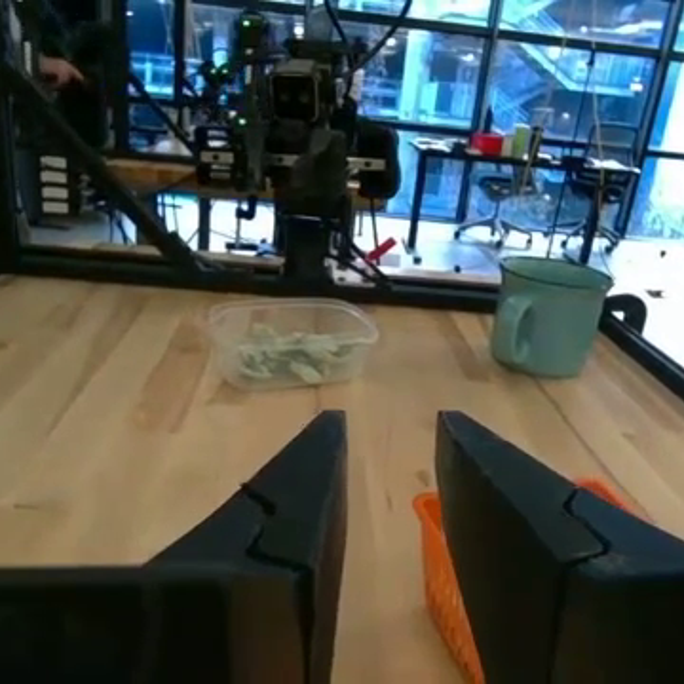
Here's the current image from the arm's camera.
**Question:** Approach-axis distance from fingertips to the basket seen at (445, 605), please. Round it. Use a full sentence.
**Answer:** Counting only the direction the gripper points, the basket seen at (445, 605) is ahead of the jaw tips by 5 in.

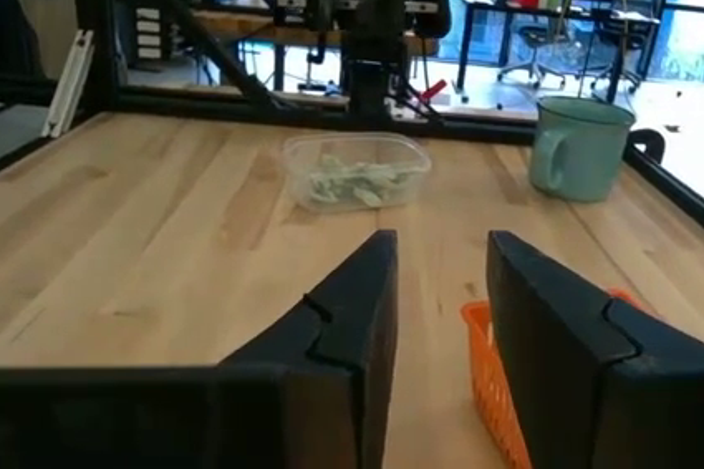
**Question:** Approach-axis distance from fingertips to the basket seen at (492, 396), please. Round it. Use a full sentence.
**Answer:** Counting only the direction the gripper points, the basket seen at (492, 396) is ahead of the jaw tips by 5 in.

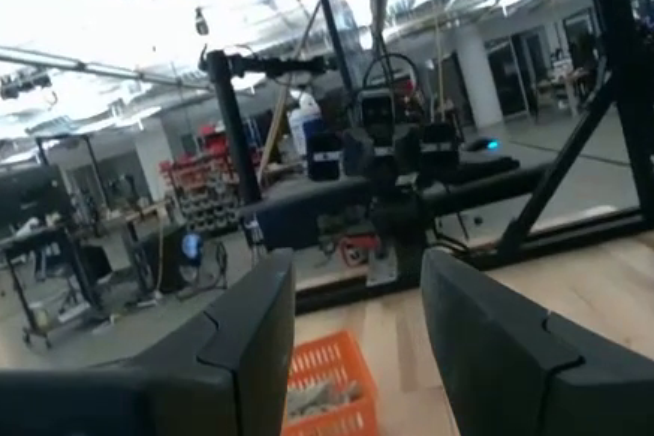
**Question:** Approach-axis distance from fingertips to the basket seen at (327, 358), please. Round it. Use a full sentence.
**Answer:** Counting only the direction the gripper points, the basket seen at (327, 358) is ahead of the jaw tips by 13 in.

